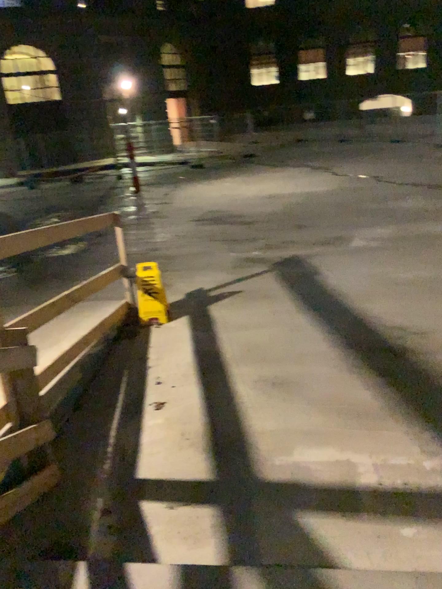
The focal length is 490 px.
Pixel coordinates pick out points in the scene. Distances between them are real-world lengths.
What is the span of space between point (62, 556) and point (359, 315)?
3.33 metres

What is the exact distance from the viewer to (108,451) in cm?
328

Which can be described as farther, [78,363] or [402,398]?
[78,363]

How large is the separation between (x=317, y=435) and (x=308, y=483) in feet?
1.40

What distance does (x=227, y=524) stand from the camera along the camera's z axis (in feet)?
8.57

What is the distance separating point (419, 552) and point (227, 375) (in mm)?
1985

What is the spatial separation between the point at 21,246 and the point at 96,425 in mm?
1381

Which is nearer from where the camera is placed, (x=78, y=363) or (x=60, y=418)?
(x=60, y=418)

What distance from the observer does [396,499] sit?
265 cm

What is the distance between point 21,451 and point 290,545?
1.54 m

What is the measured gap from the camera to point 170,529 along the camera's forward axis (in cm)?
262

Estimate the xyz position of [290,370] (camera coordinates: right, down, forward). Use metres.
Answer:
(0.57, 0.67, 3.98)

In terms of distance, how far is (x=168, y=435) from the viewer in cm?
339

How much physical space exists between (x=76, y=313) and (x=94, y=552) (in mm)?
2881

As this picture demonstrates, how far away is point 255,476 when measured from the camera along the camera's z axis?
9.63 ft

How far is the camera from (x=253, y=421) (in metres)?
3.43

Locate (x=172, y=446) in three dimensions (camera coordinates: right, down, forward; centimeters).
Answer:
(-32, 106, 327)

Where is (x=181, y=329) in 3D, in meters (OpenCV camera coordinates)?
(-0.38, 0.41, 4.88)

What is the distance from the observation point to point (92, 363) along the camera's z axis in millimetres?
4223

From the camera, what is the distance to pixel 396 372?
3766 millimetres
